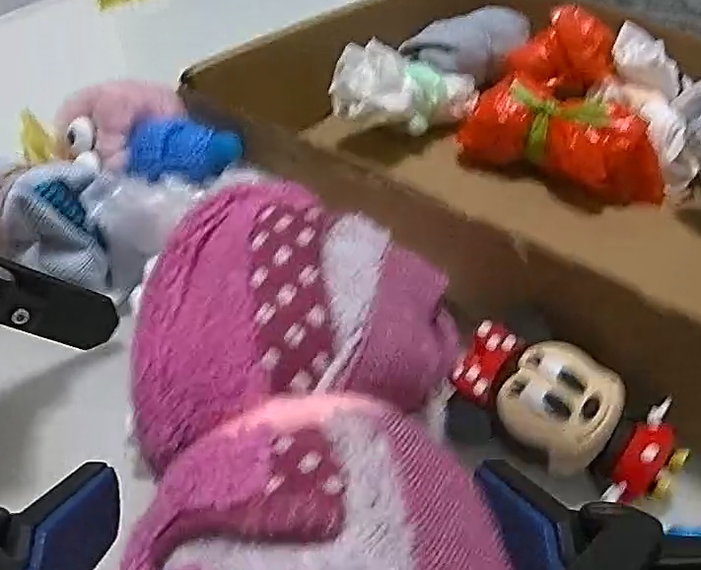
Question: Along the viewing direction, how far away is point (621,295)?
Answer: It's roughly 17.9cm from the lens.

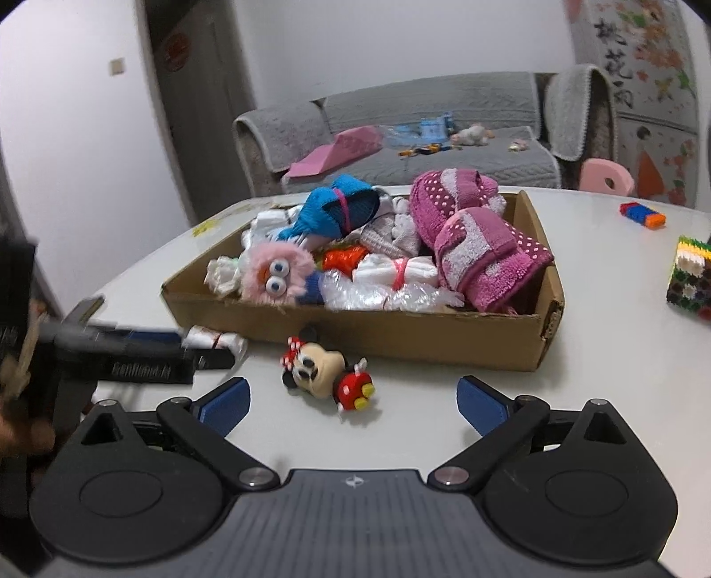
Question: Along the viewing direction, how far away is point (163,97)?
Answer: It's roughly 191.2cm from the lens.

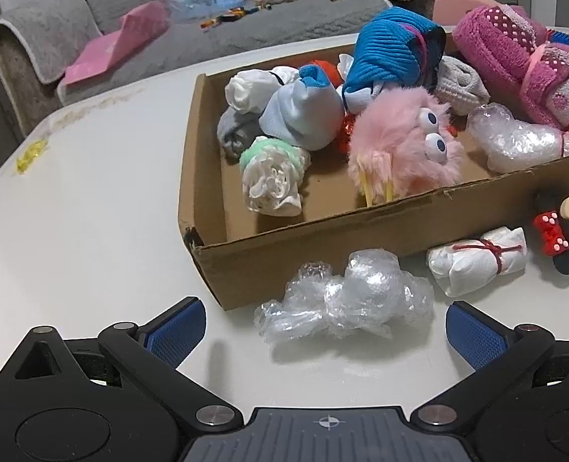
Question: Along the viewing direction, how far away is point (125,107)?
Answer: It's roughly 44.8cm from the lens.

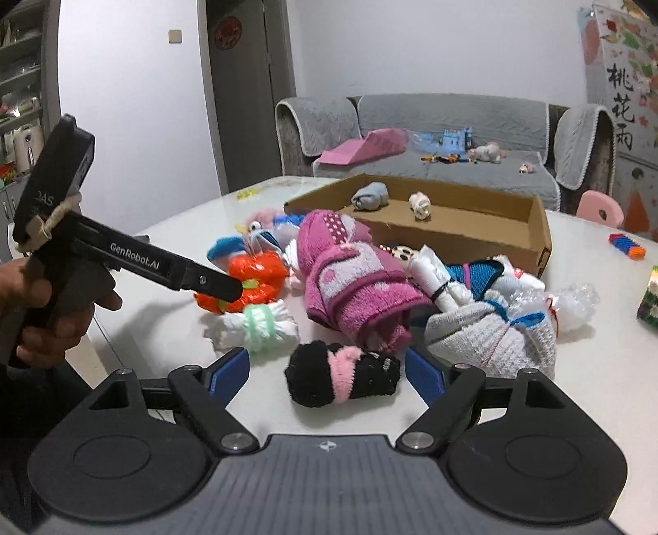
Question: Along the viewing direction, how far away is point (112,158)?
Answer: It's roughly 111.6cm from the lens.

